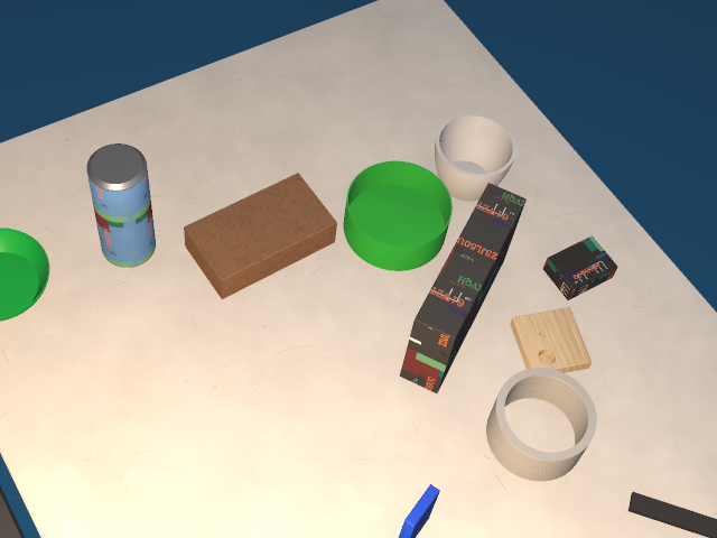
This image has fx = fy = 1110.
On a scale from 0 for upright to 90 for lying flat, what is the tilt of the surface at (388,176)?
0 degrees
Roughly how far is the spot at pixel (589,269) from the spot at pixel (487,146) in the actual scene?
17.6 cm
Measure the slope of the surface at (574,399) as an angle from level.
90 degrees
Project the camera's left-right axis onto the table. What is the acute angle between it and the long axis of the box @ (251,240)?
34 degrees
